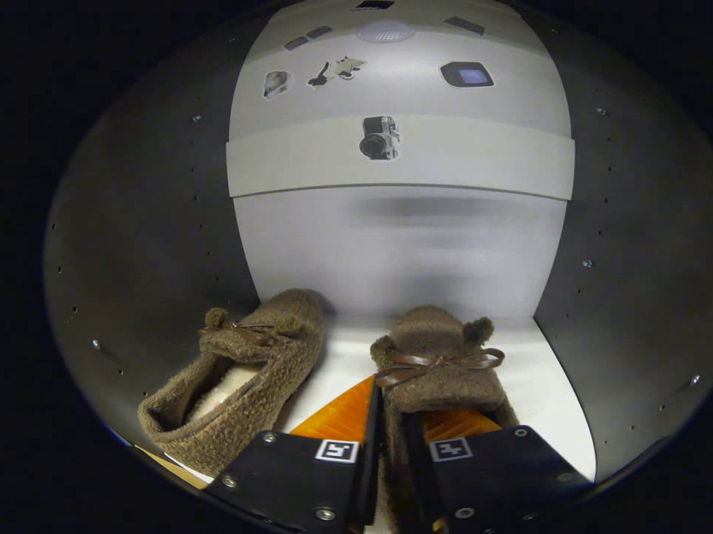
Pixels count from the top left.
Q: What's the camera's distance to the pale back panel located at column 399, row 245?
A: Approx. 0.21 metres.
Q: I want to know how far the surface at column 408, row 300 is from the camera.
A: Approx. 0.24 metres.
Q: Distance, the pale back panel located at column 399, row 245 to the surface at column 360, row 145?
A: Approx. 0.11 metres.
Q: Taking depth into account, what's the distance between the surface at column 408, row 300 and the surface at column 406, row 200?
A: Approx. 0.11 metres.
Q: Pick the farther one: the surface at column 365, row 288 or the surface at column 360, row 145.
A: The surface at column 365, row 288.
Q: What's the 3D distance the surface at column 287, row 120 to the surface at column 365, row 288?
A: Approx. 0.21 metres.
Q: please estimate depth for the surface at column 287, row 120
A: Approx. 0.18 metres.
